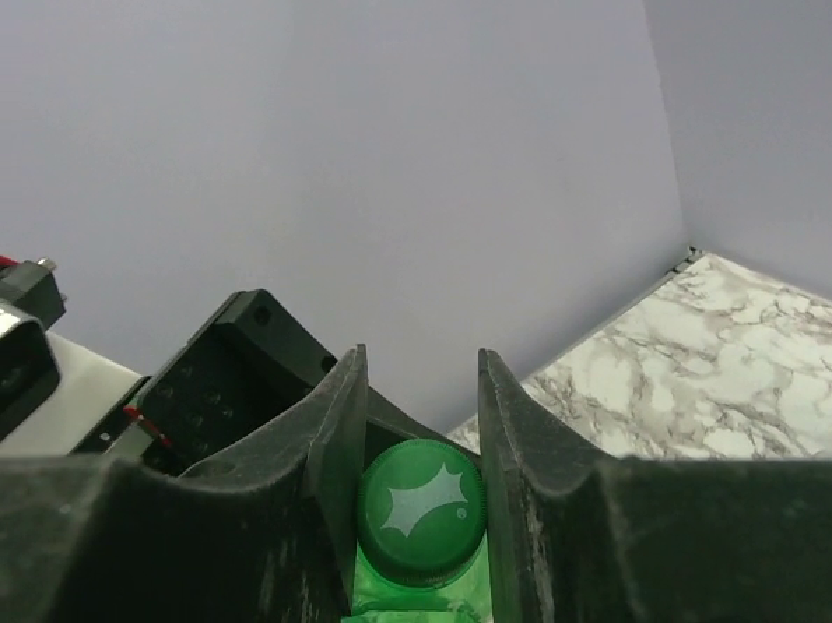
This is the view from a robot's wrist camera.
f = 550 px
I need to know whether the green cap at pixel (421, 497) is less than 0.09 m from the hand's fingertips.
yes
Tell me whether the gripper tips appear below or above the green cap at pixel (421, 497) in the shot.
above
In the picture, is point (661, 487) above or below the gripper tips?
below
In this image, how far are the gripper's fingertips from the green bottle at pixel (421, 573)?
2.2 in
